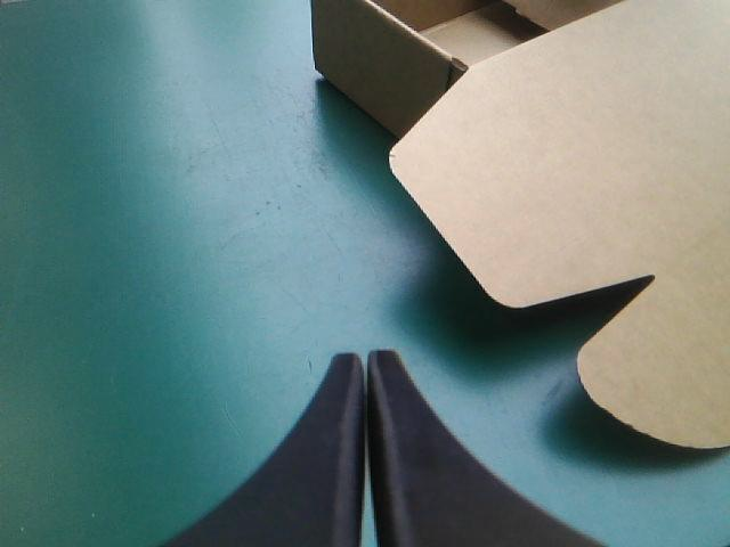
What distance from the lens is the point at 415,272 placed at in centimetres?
38.8

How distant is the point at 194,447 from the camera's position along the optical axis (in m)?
0.305

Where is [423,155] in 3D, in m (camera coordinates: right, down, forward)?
(0.040, -0.057, 0.354)

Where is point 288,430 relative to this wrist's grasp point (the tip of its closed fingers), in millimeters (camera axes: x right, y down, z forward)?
(-41, 70, 192)

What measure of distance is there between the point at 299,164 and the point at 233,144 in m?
0.065

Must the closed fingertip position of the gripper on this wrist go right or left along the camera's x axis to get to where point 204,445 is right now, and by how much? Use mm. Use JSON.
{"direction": "left", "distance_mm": 85}

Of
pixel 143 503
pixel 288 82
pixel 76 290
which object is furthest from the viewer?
pixel 288 82

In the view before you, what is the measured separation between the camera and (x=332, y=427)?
0.282 ft

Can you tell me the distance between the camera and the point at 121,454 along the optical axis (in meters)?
0.303

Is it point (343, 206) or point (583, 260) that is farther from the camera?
point (343, 206)

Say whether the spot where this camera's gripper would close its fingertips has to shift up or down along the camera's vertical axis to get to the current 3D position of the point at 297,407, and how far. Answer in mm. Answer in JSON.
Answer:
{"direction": "down", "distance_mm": 61}

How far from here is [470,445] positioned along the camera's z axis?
306mm

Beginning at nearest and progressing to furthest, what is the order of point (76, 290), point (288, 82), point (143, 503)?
point (143, 503) < point (76, 290) < point (288, 82)

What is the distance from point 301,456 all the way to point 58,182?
44.6cm

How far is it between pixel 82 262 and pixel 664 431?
0.372 meters

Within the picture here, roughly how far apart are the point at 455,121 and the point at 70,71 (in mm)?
412

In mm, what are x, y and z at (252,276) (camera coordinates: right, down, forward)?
(-74, 21, 386)

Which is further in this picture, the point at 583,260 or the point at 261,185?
the point at 261,185

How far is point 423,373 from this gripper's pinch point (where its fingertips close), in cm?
22.3

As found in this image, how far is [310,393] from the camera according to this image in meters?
0.327

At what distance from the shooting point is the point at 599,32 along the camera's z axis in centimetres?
41.7

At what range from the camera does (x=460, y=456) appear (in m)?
0.078

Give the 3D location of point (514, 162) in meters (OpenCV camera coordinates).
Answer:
(0.096, -0.052, 0.351)

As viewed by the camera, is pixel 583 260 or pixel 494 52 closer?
pixel 583 260

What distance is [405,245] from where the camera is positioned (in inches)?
15.94

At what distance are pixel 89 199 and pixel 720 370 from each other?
0.433 meters

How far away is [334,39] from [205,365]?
0.308 meters
